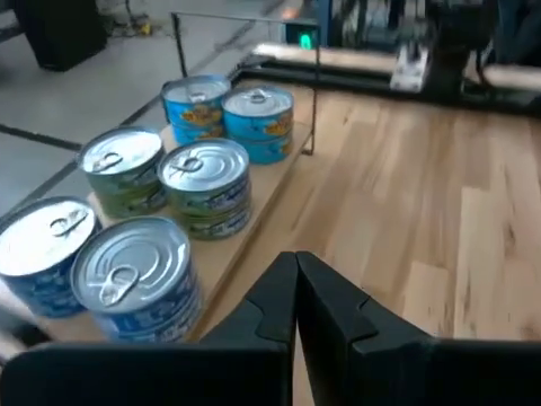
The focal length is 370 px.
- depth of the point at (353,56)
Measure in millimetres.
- 741 millimetres
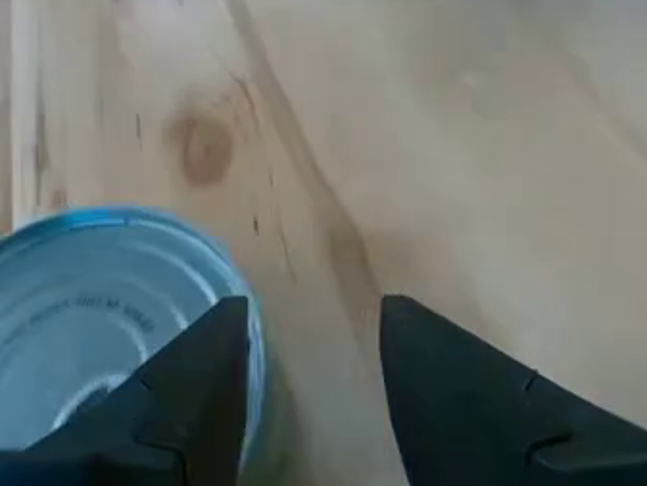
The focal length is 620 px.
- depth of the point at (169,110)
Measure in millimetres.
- 204 millimetres
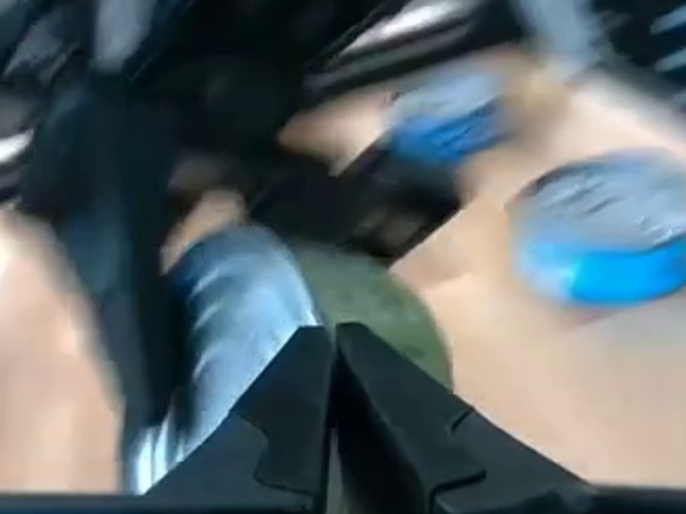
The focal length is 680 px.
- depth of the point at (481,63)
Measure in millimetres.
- 629 millimetres
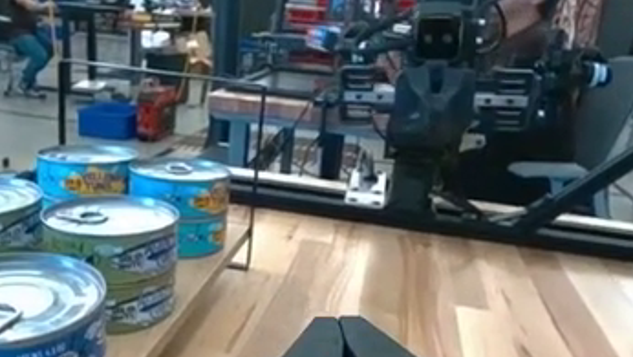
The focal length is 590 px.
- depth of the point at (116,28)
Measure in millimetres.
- 4083 millimetres
